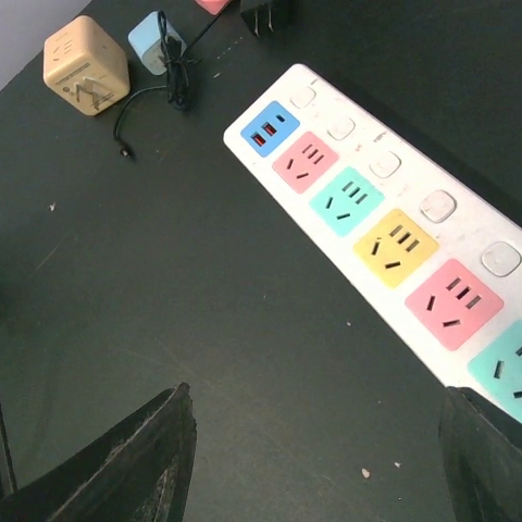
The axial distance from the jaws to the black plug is 334 millimeters.
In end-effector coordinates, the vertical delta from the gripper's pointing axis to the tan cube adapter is 65 millimeters up.
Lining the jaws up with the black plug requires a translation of 43 millimeters to the left and 102 millimeters up.
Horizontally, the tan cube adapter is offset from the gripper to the left.
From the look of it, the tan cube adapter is 378 millimeters from the camera.
